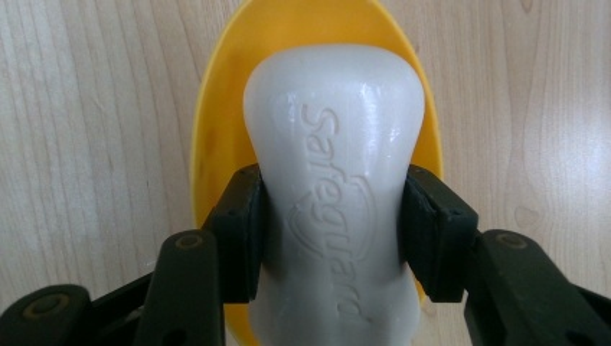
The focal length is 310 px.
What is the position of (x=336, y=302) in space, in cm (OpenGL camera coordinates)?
(0.7, -2.8, -6.8)

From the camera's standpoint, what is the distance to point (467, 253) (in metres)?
0.068

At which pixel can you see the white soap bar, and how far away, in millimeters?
[335,165], 67 millimeters

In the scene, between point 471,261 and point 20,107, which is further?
point 20,107

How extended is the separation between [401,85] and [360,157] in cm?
1.9

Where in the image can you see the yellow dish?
(218, 121)

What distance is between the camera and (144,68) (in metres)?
0.133

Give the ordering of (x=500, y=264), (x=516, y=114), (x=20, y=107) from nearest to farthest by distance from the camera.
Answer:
1. (x=500, y=264)
2. (x=20, y=107)
3. (x=516, y=114)

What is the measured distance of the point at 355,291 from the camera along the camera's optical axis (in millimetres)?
69

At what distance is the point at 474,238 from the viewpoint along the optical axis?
0.067 meters

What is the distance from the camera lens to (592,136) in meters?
0.168

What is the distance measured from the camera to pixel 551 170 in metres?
0.167

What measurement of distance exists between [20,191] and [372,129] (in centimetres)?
15.0

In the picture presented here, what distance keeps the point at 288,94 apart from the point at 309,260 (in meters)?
0.036

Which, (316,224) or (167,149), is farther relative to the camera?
(167,149)

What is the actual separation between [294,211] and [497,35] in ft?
0.490

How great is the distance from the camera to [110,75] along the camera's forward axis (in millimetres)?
131

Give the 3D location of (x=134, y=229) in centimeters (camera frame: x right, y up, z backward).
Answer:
(-7.6, -2.6, -14.0)

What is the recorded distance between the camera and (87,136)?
133 mm
